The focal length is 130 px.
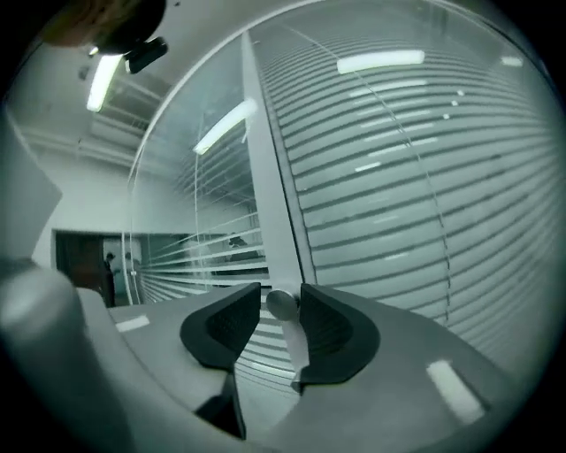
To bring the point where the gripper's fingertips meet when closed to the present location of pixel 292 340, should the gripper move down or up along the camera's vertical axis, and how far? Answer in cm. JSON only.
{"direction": "down", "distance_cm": 5.9}

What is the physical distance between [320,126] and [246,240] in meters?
0.18

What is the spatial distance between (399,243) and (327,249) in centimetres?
7.0

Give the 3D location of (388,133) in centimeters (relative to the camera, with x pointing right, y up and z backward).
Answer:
(11.3, 9.7, -10.5)

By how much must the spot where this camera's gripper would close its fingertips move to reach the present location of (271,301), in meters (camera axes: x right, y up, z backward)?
(-0.003, -0.014, 0.002)

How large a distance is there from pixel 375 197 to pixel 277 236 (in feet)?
0.33

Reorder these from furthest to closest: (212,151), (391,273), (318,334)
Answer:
(212,151), (391,273), (318,334)

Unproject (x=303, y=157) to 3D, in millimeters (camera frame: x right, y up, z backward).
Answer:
(24, 76, -145)

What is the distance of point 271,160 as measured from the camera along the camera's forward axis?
13.0 centimetres

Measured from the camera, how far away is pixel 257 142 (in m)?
0.14

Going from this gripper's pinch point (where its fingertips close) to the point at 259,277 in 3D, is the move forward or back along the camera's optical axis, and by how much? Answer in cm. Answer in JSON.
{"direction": "forward", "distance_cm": 5.9}

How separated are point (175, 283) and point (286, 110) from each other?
44.6 cm

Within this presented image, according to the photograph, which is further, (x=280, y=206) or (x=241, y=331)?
(x=280, y=206)

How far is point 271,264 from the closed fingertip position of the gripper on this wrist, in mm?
21

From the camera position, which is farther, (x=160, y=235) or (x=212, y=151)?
(x=160, y=235)

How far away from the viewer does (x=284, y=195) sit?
4.76 inches

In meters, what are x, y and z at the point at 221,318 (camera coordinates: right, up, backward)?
(-0.033, -0.052, -0.059)

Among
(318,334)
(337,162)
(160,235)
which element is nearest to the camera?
(318,334)

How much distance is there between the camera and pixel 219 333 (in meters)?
0.06

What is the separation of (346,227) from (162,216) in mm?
471

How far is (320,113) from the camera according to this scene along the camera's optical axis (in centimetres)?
13.9

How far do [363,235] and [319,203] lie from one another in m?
0.06

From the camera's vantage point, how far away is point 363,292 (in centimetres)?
11.1

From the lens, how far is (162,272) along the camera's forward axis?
0.31m

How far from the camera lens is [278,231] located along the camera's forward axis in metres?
0.12

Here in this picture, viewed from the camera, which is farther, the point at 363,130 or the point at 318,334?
the point at 363,130

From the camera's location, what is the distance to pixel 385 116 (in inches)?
4.12
